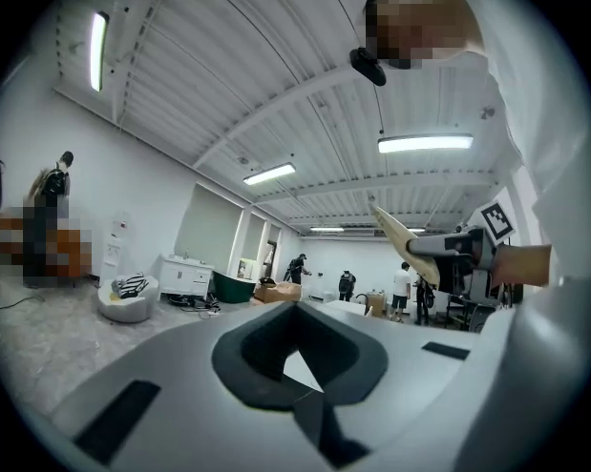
Prompt: Let me know the depth of the tube at (402, 241).
A. 0.22m
B. 0.13m
C. 0.38m
D. 0.08m
Response: A. 0.22m

Prompt: For the log: distance between point (382, 236) and the tube at (402, 241)?
A. 4.78m
B. 2.48m
Response: A. 4.78m

Prompt: I want to know how far point (278, 255) is from the camera.
A. 5.05m
B. 3.24m
Response: A. 5.05m

Prompt: Taking point (376, 120) as the reference, how far behind it is point (348, 249) in depth?
A. 3.42m
B. 0.90m
C. 1.40m
D. 2.19m
Response: A. 3.42m

Prompt: What's the 3D distance point (348, 249) to point (216, 205)?
A. 6.35m
B. 2.85m
C. 4.26m
D. 1.91m
Response: C. 4.26m

Prompt: Camera distance of point (249, 281)?
A. 1.82m
B. 3.55m
Response: B. 3.55m

Prompt: Work out how far point (382, 236) is from the camera's viewpoint.
A. 8.60m
B. 4.24m
C. 2.09m
D. 1.03m
Response: B. 4.24m

